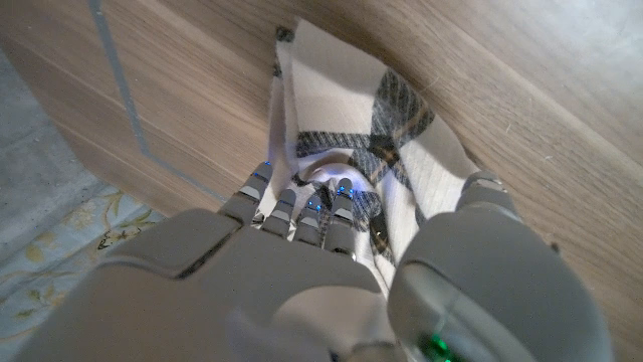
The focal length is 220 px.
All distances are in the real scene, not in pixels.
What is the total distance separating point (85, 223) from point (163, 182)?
26.5cm

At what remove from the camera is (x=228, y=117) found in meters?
0.27

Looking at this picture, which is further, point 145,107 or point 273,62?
point 145,107

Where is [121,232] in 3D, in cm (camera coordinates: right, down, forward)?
(-50.4, 10.0, 55.1)

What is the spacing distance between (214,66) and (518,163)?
0.958ft

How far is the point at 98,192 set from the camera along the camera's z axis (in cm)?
57.2

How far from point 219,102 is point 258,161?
80 mm

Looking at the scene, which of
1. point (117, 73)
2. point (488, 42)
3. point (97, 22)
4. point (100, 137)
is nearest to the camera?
point (488, 42)

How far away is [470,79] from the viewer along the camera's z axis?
0.521 ft

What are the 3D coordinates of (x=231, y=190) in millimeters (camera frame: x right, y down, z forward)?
(-161, 3, 382)

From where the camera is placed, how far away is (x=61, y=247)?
19.54 inches

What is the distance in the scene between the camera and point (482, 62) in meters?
0.15

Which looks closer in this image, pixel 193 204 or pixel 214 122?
pixel 214 122

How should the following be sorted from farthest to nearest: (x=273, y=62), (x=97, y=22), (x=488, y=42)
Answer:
1. (x=97, y=22)
2. (x=273, y=62)
3. (x=488, y=42)

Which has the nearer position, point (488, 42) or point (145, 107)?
point (488, 42)

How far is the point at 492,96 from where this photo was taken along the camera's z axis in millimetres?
161

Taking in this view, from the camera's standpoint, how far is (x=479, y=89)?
161mm

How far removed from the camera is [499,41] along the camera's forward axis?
0.460 feet

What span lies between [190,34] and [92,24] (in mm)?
133

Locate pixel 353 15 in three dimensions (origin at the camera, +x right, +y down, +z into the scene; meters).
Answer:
(0.019, -0.113, 0.158)

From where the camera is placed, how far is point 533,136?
169 mm

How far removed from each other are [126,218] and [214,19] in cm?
59.3

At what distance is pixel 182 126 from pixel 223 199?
146mm
